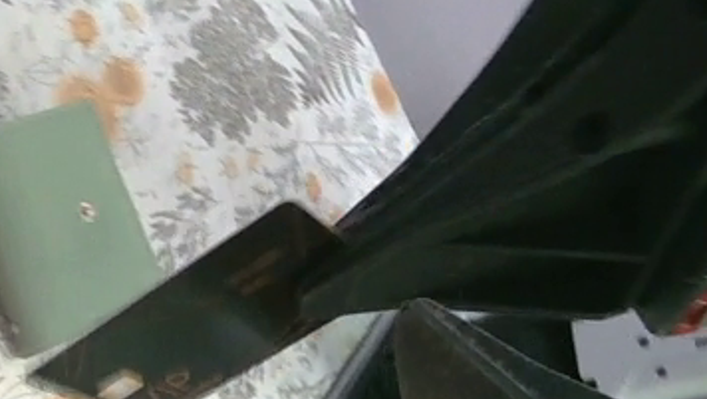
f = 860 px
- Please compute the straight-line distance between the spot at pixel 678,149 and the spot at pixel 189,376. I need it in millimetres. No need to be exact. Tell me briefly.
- Straight-line distance, the spot at pixel 678,149 to the spot at pixel 189,376: 126 mm.
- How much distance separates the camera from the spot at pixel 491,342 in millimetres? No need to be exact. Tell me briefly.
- Looking through the camera, the spot at pixel 491,342 is about 120 mm away.
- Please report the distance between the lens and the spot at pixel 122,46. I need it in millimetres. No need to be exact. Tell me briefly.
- The spot at pixel 122,46 lies at roughly 496 mm from the camera.
